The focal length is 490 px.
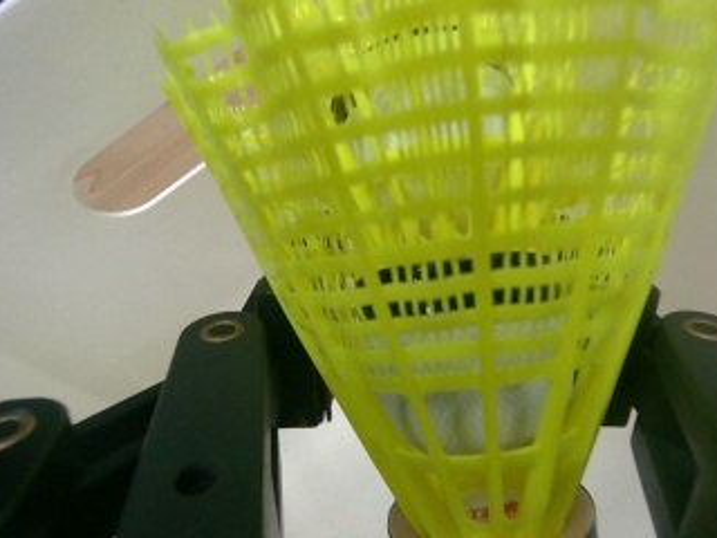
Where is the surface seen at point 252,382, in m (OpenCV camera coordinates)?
(-0.014, 0.015, 0.068)

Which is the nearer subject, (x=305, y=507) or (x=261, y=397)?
(x=261, y=397)

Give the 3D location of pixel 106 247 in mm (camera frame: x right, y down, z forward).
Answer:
(-78, -7, 158)

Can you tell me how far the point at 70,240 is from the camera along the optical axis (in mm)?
150

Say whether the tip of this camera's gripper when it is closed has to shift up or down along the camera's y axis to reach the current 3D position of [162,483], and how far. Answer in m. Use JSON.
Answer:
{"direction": "down", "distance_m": 0.021}

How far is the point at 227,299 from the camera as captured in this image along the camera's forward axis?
7.19 inches

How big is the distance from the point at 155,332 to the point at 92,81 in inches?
3.45

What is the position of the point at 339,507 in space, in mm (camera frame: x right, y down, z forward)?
(-7, 94, 192)

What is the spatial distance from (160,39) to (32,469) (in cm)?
9.9

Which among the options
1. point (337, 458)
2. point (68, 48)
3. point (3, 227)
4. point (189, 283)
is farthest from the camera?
point (337, 458)

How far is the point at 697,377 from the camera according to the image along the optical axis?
0.204 ft

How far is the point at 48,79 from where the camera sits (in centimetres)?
11.9

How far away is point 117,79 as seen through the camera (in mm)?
126

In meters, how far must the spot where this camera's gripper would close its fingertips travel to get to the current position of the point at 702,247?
0.144

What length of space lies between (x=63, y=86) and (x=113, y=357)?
93 mm

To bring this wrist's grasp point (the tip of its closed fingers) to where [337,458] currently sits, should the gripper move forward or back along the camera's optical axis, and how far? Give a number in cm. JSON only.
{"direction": "forward", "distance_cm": 8.7}

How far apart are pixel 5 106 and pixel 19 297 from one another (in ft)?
0.194

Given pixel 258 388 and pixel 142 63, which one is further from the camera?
pixel 142 63

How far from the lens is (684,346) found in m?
0.068

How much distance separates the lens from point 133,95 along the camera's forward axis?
5.15 inches

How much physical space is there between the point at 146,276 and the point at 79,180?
0.040 m

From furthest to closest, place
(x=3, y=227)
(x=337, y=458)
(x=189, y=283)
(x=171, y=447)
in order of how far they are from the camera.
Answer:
(x=337, y=458) → (x=189, y=283) → (x=3, y=227) → (x=171, y=447)

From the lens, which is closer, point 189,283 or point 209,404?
point 209,404

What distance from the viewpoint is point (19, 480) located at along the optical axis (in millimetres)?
55

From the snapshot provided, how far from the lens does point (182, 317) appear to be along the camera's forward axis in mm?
180

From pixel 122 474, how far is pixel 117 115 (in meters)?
0.099

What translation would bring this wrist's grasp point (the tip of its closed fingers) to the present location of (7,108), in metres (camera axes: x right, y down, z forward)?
(-0.100, -0.039, 0.009)
